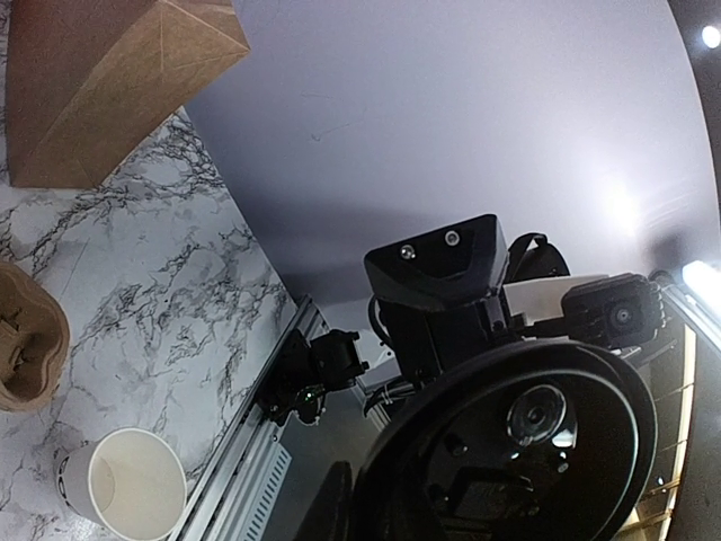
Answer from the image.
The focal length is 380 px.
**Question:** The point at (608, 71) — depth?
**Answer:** 20.9 inches.

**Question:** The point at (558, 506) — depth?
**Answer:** 3.8 inches.

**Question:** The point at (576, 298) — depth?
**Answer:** 6.9 inches.

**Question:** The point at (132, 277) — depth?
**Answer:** 15.7 inches.

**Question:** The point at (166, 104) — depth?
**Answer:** 12.0 inches.

